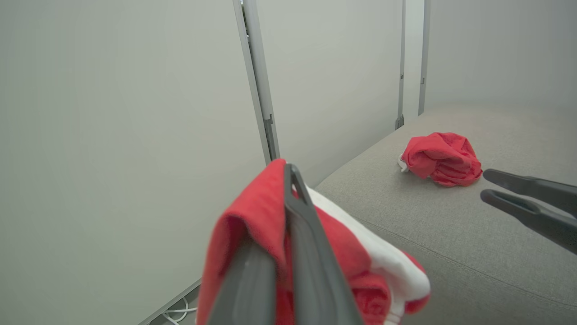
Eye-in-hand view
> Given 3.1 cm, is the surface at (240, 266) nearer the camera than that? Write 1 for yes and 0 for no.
0
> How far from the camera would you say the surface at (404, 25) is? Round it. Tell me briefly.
133 cm from the camera.
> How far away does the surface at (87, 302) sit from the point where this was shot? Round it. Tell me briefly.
50 cm, roughly.
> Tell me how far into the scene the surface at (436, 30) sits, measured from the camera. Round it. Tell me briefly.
Around 122 cm.
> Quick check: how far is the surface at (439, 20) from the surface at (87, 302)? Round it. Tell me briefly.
About 185 cm apart.
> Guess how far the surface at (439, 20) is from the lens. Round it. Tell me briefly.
Maybe 118 cm.
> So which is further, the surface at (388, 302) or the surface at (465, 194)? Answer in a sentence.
It's the surface at (465, 194).
